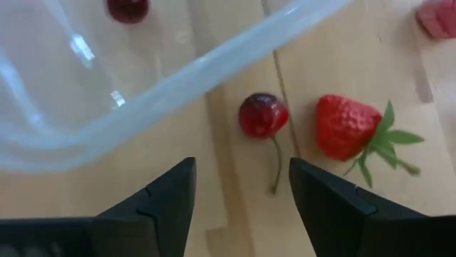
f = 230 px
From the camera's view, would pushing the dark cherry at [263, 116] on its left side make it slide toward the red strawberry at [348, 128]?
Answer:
yes
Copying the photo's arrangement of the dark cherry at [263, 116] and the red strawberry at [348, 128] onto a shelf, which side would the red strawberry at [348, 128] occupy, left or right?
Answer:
right
